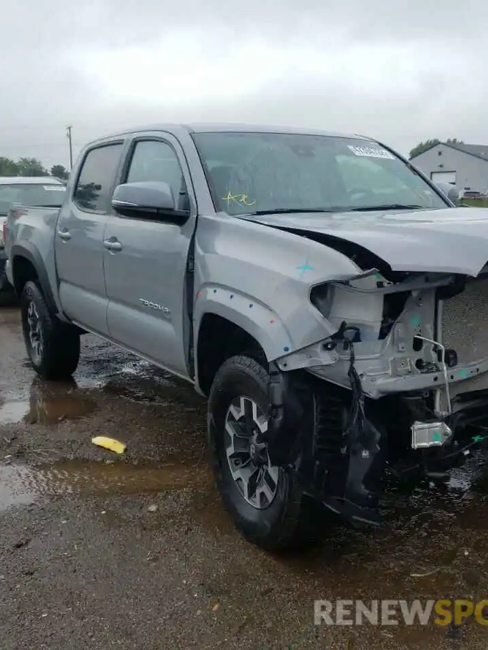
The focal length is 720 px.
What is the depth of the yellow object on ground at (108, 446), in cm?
496.1
